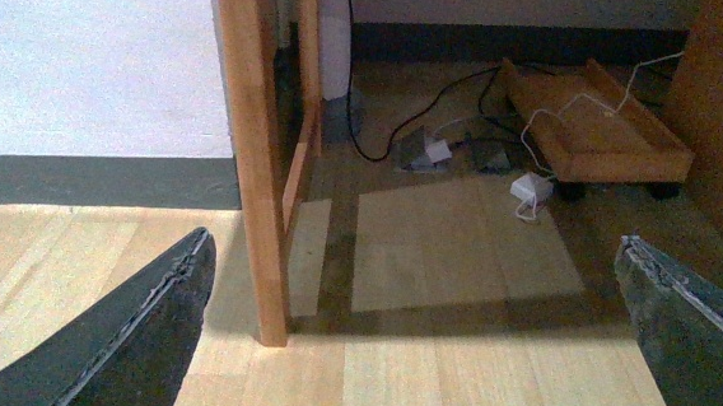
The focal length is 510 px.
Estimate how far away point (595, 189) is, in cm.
99.0
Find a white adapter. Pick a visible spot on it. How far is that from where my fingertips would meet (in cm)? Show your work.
Where the fingertips would meet: pixel (414, 251), depth ≈ 10.2 cm
White adapter: pixel (532, 189), depth ≈ 93.6 cm
Ahead = object depth − fingertip depth = 93.6 − 10.2 = 83.4 cm
Right of the fingertips ≈ 29.1 cm
Down from the fingertips ≈ 6.0 cm
Distance = √(ahead² + right² + down²) = √(83.4² + 29.1² + 6.0²) = 88.5 cm
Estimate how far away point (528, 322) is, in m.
0.718
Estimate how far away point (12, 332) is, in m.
0.685
